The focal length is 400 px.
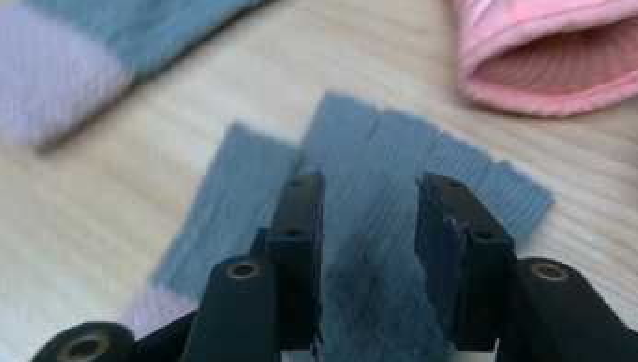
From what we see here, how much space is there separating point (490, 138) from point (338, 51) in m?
0.081

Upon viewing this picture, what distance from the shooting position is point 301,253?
7.4 centimetres

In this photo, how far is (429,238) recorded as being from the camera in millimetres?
94

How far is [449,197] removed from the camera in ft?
0.289

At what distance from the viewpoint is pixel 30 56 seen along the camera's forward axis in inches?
6.73

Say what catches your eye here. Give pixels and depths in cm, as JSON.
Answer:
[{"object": "glove", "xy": [384, 245], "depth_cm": 12.9}]

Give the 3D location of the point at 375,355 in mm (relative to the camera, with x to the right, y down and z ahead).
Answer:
(17, 53, 120)

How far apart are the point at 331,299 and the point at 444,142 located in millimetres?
78

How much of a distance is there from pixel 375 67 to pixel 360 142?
0.046m

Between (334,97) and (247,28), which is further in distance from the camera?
(247,28)

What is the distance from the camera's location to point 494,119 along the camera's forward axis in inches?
6.59

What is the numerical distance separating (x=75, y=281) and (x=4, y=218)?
0.138ft

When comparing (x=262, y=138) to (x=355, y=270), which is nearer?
(x=355, y=270)

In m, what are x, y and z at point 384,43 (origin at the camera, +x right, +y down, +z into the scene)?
(0.032, -0.066, 0.194)

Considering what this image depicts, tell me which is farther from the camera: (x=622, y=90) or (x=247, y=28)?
(x=247, y=28)

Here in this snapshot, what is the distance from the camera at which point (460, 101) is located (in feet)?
0.569

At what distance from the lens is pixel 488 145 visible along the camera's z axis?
0.528 feet

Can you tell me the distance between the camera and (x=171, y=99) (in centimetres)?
18.1
